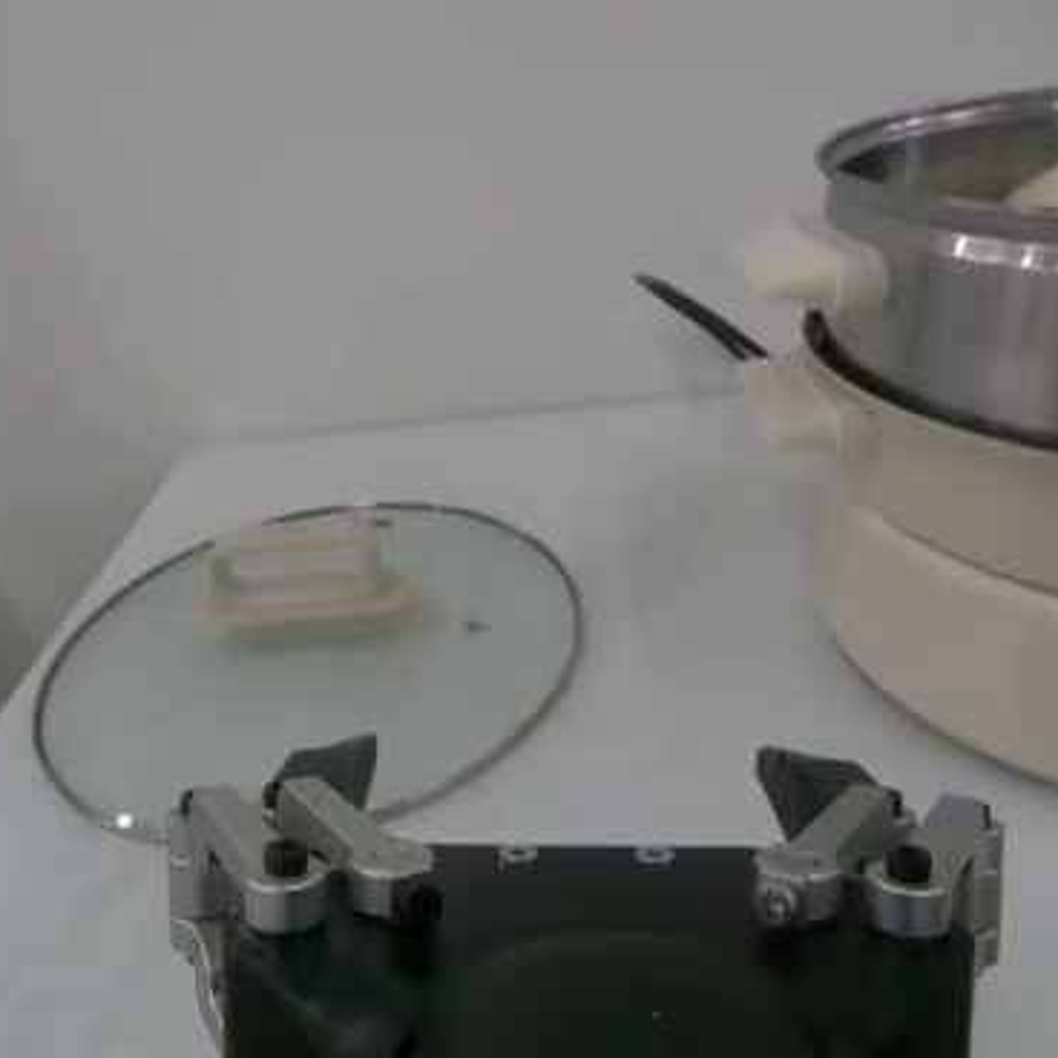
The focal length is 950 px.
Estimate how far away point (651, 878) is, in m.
0.161
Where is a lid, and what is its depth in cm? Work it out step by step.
Location: (378, 619)
Opposite edges: (39, 695), (579, 640)
Size in the image = √((579 − 39)² + (695 − 640)²) = 543 px
Real size ≈ 27.9 cm
Depth = focal length × real size / size in the image = 950 × 27.9 / 543 = 48.8 cm
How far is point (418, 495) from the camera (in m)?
0.631
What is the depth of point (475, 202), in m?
0.647
